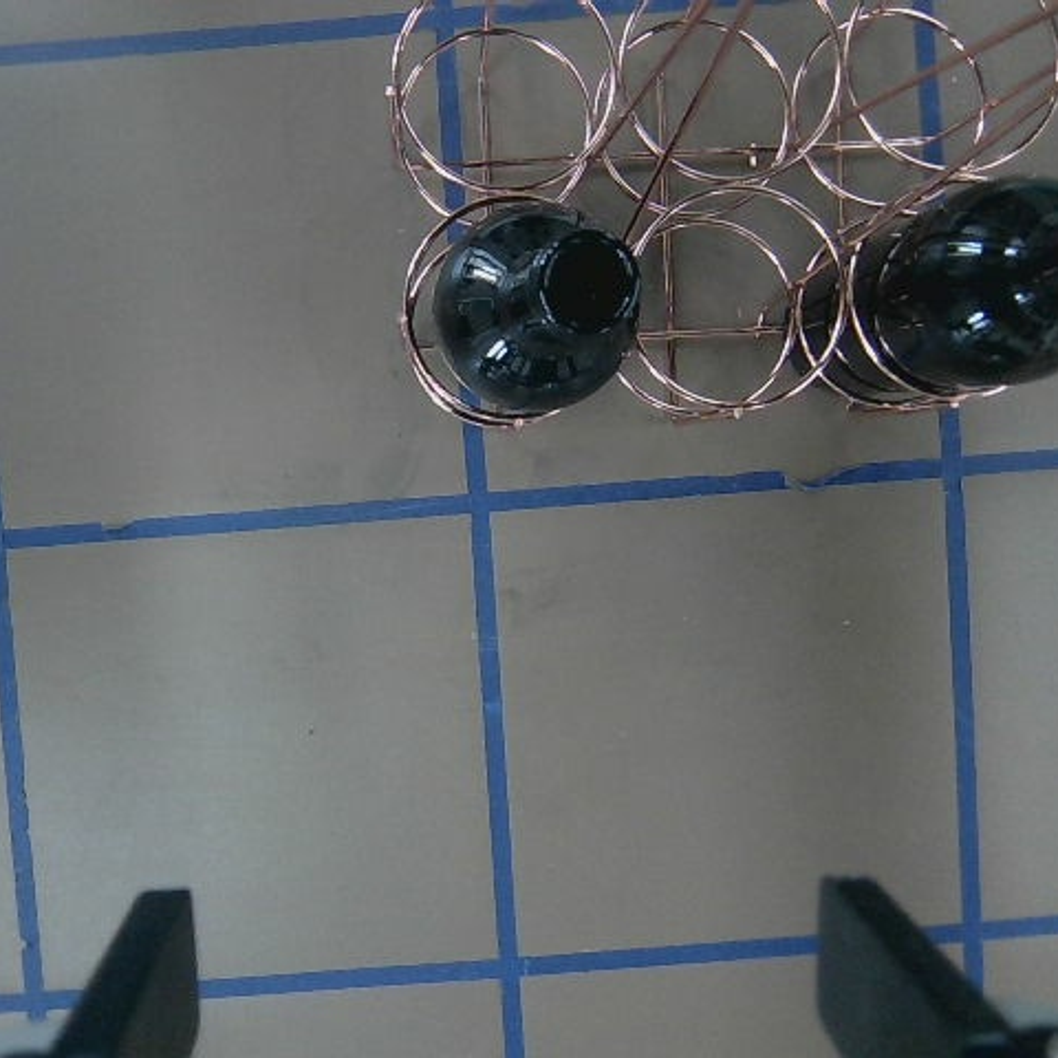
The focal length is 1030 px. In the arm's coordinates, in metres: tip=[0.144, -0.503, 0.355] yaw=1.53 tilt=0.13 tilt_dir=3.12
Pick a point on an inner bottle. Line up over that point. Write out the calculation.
Inner bottle: pixel (532, 296)
Spot straight below the gripper: (452, 653)
Offset right in the picture ≈ 0.018 m
Offset up in the picture ≈ 0.120 m
Picture right, in the arm's axes = (cos(yaw), sin(yaw)) = (cos(1.53), sin(1.53)) = (0.041, 0.999)
Picture up, in the arm's axes = (-sin(yaw), cos(yaw)) = (-0.999, 0.041)
Move = offset right · picture right + offset up · picture up = 0.018 · (0.041, 0.999) + 0.120 · (-0.999, 0.041) = (-0.119, 0.023) m
New position = tip + move = (0.144, -0.503) + (-0.119, 0.023) = (0.025, -0.480) m
Length of the move = √((-0.119)² + 0.023²) = 0.121 m
Lined up before the move (within 0.02 m)? 0.121 ≥ 0.02, so no
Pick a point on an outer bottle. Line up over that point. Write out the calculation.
Outer bottle: pixel (981, 296)
Spot straight below the gripper: (452, 653)
Offset right in the picture ≈ 0.177 m
Offset up in the picture ≈ 0.135 m
Picture right, in the arm's axes = (cos(yaw), sin(yaw)) = (cos(1.53), sin(1.53)) = (0.041, 0.999)
Picture up, in the arm's axes = (-sin(yaw), cos(yaw)) = (-0.999, 0.041)
Move = offset right · picture right + offset up · picture up = 0.177 · (0.041, 0.999) + 0.135 · (-0.999, 0.041) = (-0.128, 0.182) m
New position = tip + move = (0.144, -0.503) + (-0.128, 0.182) = (0.016, -0.321) m
Length of the move = √((-0.128)² + 0.182²) = 0.223 m
Lined up before the move (within 0.02 m)? 0.223 ≥ 0.02, so no
